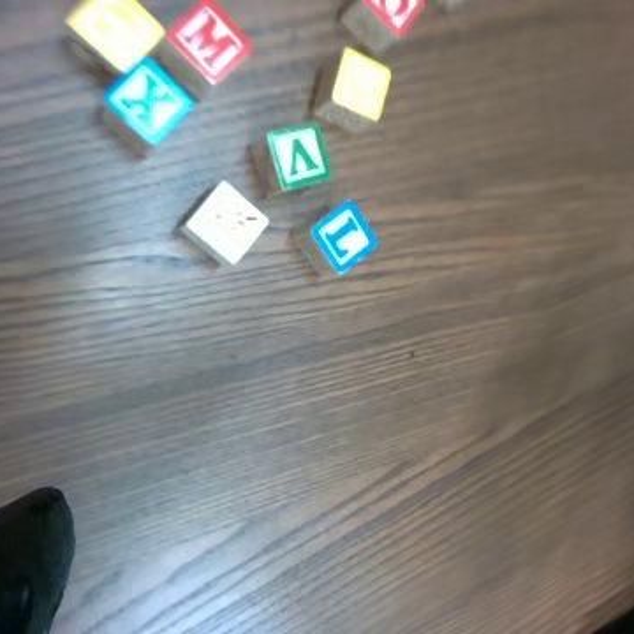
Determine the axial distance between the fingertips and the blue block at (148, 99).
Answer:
Approximately 21.0 cm.
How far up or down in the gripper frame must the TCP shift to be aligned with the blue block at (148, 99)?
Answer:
Up by 4.7 cm.
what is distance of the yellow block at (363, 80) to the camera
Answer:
Approximately 31.0 cm.
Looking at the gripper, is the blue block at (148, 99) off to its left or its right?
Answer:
Left.
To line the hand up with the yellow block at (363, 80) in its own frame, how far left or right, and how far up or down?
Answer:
Right by 0.2 cm / up by 5.2 cm.
